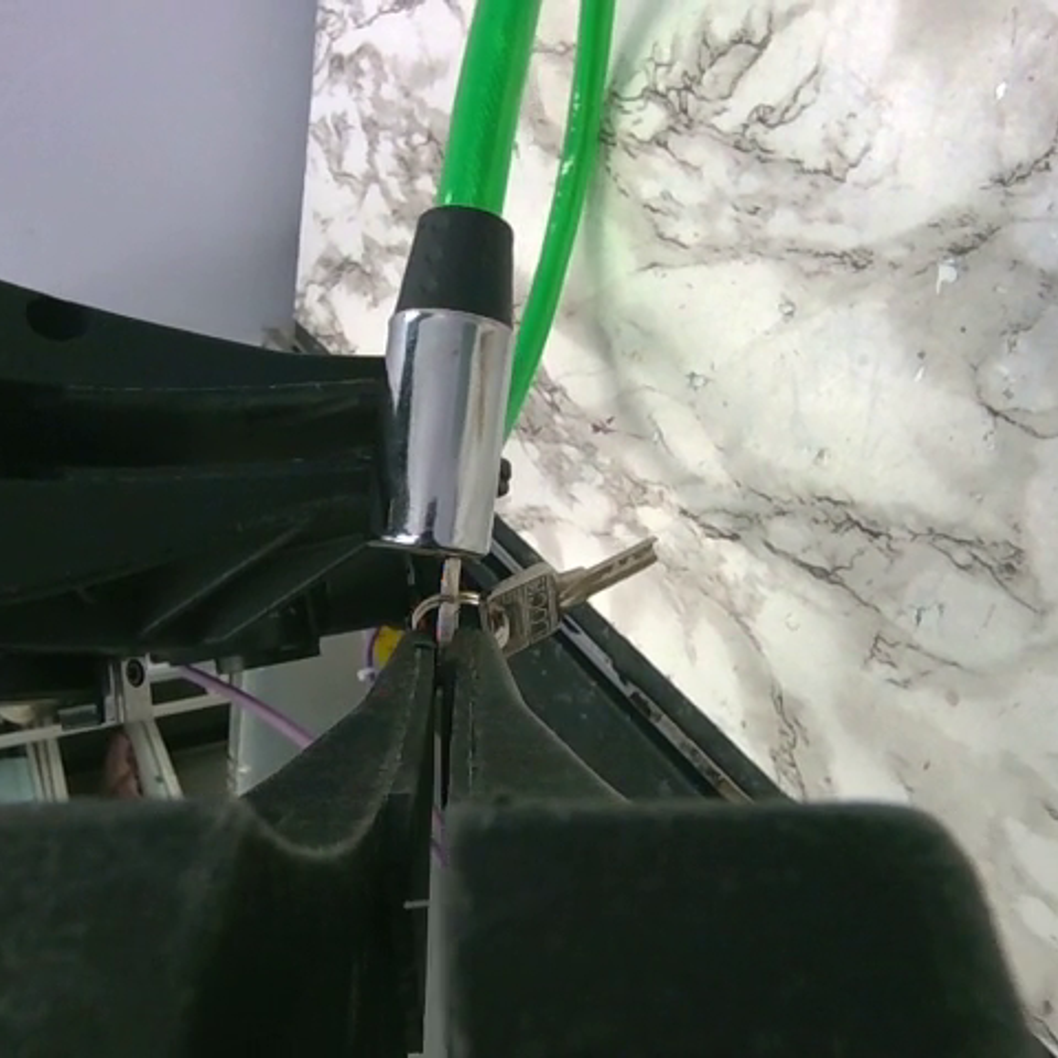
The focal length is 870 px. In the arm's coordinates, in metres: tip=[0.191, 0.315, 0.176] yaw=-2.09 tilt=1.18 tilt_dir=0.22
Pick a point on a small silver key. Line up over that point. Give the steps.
Small silver key: at (525, 605)
Going straight down, the gripper lands at: (982, 561)
Error right in the image ~ -0.001 m
Error up in the image ~ 0.005 m (as if seen from straight overhead; perspective puts the point's pixel below the landing spot)
Image right, in the arm's axes = (cos(yaw), sin(yaw)) = (cos(-2.09), sin(-2.09)) = (-0.496, -0.868)
Image up, in the arm's axes = (-sin(yaw), cos(yaw)) = (0.868, -0.496)
Move = error right * image right + error up * image up = -0.001 * (-0.496, -0.868) + 0.005 * (0.868, -0.496) = (0.005, -0.002) m
Target = tip + move = (0.191, 0.315) + (0.005, -0.002) = (0.196, 0.313) m
Length of the move = sqrt(0.005**2 + (-0.002)**2) = 0.005 m
Lined up before the move (within 0.02 m)? 0.005 < 0.02, so yes
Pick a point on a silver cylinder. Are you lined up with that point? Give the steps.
Silver cylinder: at (448, 358)
Going straight down, the gripper lands at: (982, 561)
Error right in the image ~ 0.003 m
Error up in the image ~ 0.049 m
Image right, in the arm's axes = (cos(yaw), sin(yaw)) = (cos(-2.09), sin(-2.09)) = (-0.496, -0.868)
Image up, in the arm's axes = (-sin(yaw), cos(yaw)) = (0.868, -0.496)
Move = error right * image right + error up * image up = 0.003 * (-0.496, -0.868) + 0.049 * (0.868, -0.496) = (0.041, -0.027) m
Target = tip + move = (0.191, 0.315) + (0.041, -0.027) = (0.232, 0.288) m
Length of the move = sqrt(0.041**2 + (-0.027)**2) = 0.049 m
Lined up (within 0.02 m)? 0.049 >= 0.02, so no
